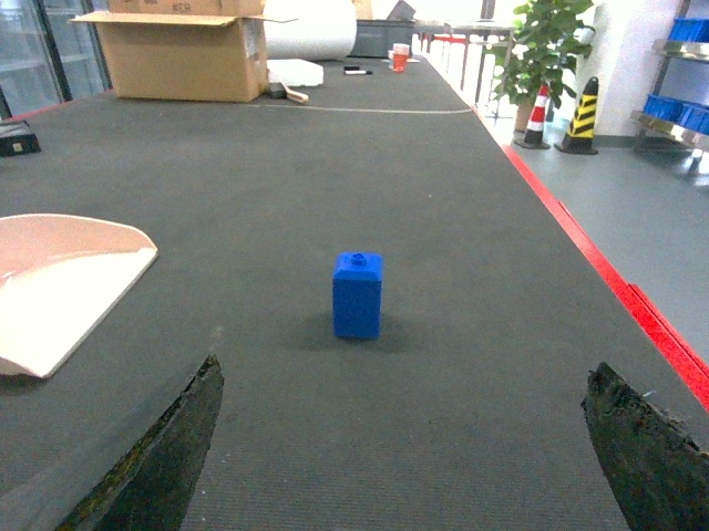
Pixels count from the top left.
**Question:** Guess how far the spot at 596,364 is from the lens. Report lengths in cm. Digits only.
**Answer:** 41.6

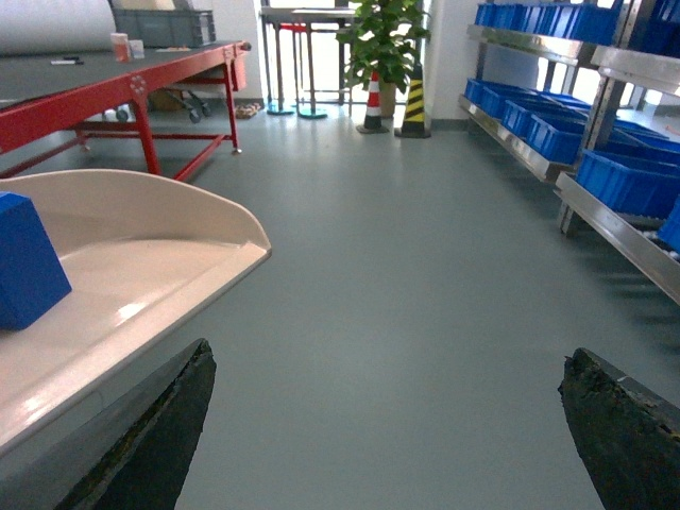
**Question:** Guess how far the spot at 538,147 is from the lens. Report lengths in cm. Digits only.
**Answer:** 233.8

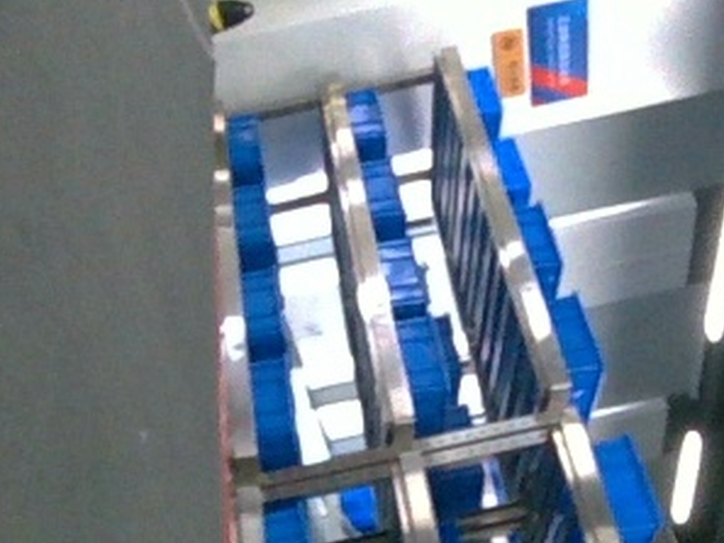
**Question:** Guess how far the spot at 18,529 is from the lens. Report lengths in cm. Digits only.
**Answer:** 47.3

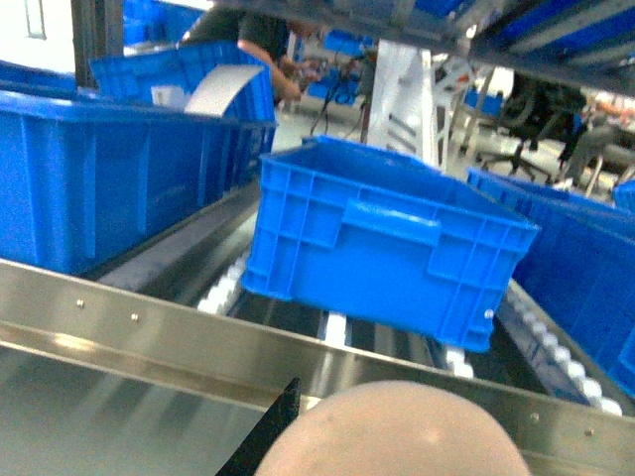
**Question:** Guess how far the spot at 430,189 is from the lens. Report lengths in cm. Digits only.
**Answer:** 80.6

